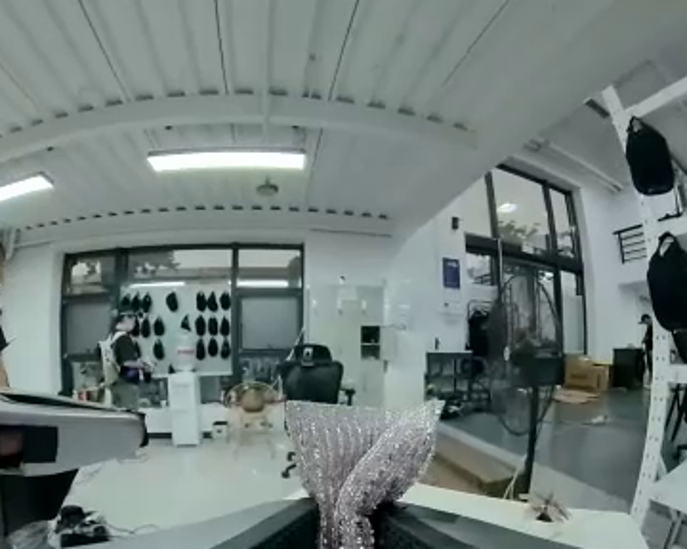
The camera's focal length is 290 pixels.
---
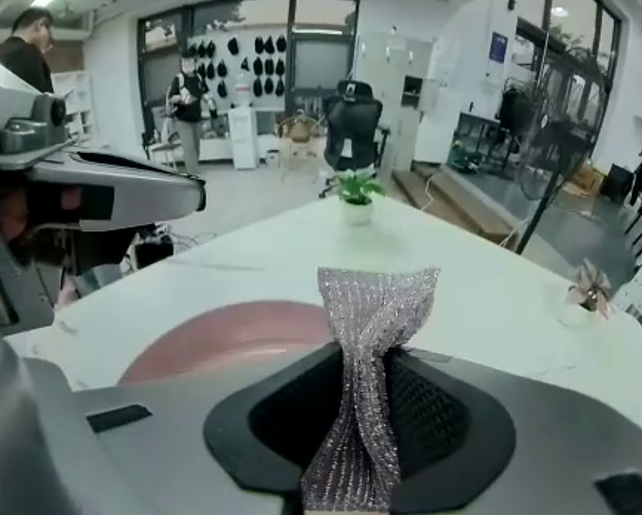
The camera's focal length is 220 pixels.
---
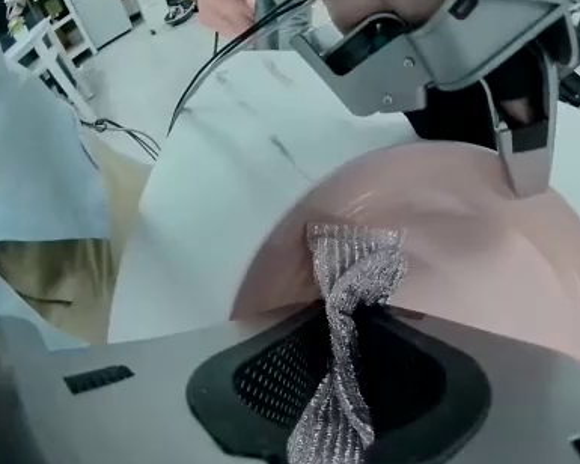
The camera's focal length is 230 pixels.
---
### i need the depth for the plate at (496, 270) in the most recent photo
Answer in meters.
0.12 meters.

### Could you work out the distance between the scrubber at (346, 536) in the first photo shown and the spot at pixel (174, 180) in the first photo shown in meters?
3.43 meters.

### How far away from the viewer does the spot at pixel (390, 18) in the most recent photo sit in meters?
0.06 meters.

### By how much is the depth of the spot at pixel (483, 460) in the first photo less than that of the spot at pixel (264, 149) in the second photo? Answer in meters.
1.21 meters.

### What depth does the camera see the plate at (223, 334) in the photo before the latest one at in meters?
0.21 meters.

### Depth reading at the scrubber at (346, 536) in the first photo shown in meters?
0.07 meters.

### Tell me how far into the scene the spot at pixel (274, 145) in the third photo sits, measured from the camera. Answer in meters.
0.16 meters.

